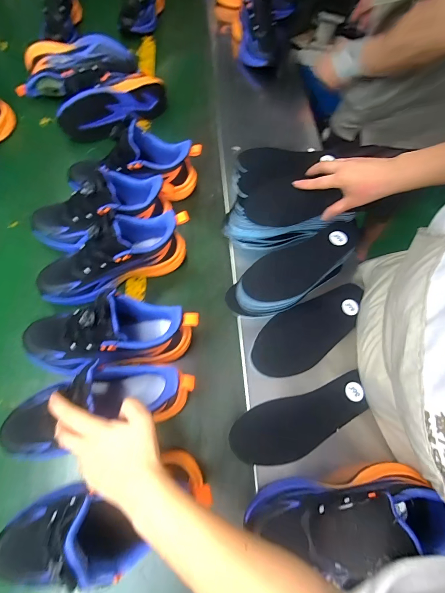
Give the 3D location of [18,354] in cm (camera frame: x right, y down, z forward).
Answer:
(-32.9, 9.1, 47.3)

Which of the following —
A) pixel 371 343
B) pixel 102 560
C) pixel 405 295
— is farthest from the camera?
pixel 371 343

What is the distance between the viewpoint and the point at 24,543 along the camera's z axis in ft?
1.159

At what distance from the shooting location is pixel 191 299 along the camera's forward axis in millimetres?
539

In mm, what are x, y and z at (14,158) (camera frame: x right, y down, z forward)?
(-471, -315, 633)

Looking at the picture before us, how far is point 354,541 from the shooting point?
1.089 ft

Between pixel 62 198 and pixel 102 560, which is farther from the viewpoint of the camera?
pixel 62 198

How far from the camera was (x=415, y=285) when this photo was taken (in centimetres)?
27.1

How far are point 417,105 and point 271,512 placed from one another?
0.820 meters

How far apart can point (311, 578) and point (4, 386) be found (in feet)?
1.514

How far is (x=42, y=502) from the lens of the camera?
375 mm

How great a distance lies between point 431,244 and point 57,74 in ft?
2.717

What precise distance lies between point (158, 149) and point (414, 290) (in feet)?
1.574

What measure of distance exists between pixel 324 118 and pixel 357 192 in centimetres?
104.6

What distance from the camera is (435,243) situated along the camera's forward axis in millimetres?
267

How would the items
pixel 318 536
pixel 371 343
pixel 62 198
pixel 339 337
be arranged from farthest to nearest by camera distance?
pixel 62 198 → pixel 339 337 → pixel 371 343 → pixel 318 536

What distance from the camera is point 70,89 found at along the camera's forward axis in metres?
0.665

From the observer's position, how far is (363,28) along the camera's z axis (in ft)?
3.025

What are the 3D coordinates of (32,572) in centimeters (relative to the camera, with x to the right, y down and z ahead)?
(-21.5, 30.9, 35.1)

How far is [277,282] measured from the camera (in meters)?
0.465

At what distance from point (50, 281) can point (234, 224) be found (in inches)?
12.43

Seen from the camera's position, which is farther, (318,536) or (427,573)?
(318,536)

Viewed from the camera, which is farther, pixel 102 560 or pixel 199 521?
pixel 102 560
